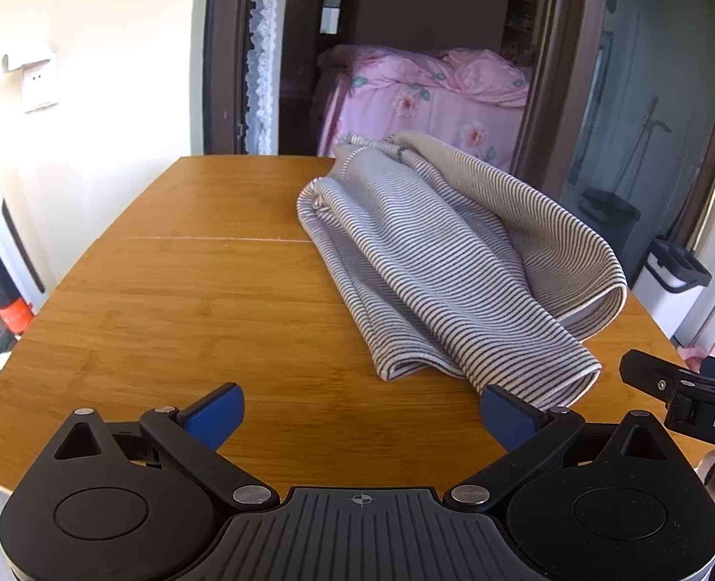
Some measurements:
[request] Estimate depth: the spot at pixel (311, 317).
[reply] Roughly 9.9 in from the viewpoint.
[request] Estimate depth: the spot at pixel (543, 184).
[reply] Roughly 32.2 in from the viewpoint.
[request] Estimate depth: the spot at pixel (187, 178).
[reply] Roughly 17.4 in from the viewpoint.
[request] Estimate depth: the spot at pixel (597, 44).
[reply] Roughly 23.1 in from the viewpoint.
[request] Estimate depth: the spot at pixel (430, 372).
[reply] Roughly 8.7 in from the viewpoint.
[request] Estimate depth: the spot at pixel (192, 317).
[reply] Roughly 9.4 in from the viewpoint.
